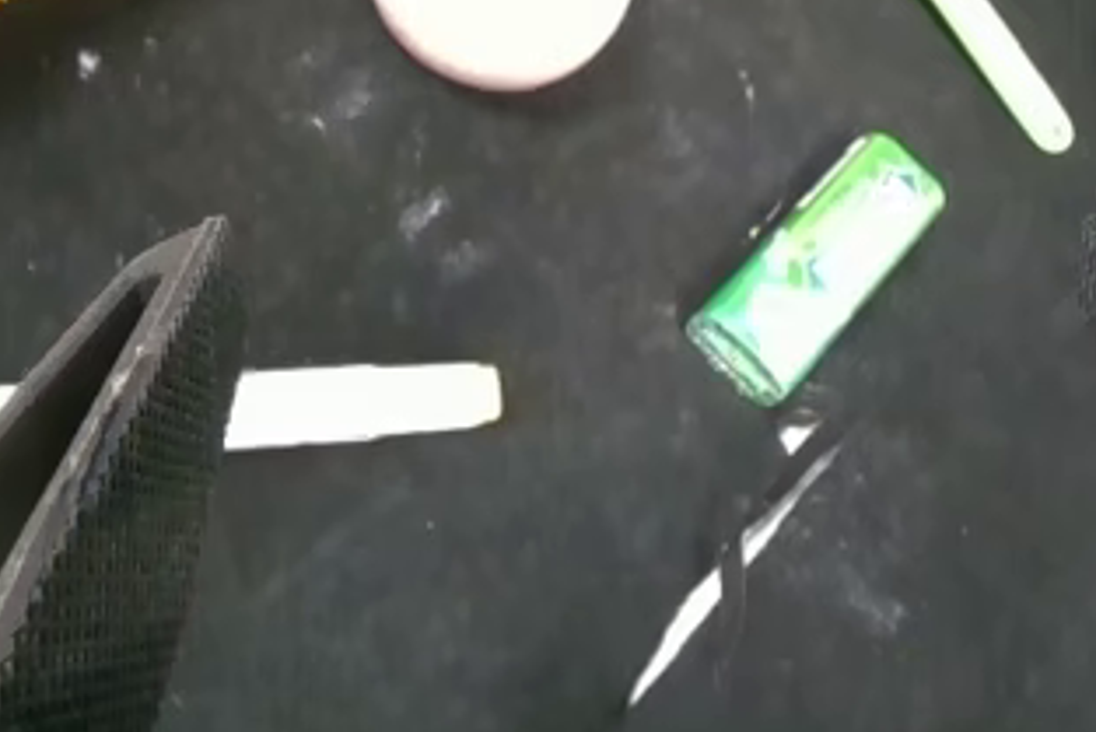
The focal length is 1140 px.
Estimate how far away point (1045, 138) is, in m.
0.353
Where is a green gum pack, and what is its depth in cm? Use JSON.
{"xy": [789, 299], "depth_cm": 29.2}
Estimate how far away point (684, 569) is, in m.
0.278
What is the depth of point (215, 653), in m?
0.243
